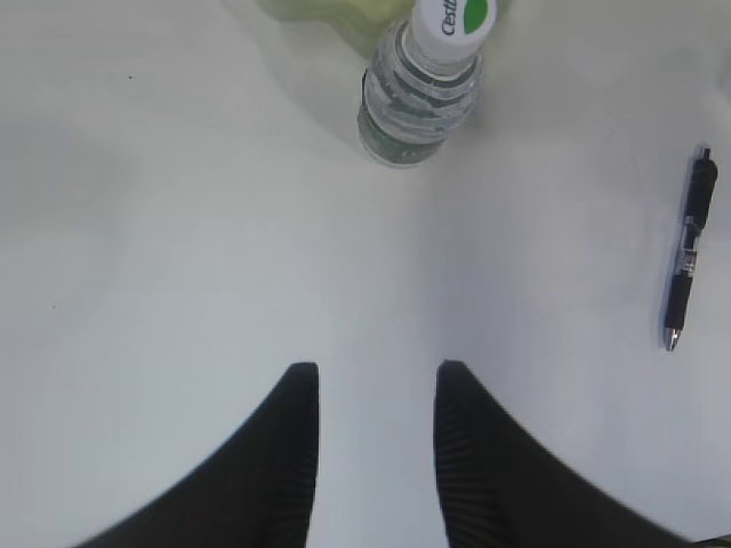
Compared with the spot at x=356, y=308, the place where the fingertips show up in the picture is lower.
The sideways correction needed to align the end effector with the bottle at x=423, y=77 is 22 mm to the right.
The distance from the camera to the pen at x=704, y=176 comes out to 405 mm.
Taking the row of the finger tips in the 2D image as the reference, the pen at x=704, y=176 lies above it.
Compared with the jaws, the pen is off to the right.
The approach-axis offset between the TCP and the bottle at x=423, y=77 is 169 mm.
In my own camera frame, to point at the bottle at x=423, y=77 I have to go up.
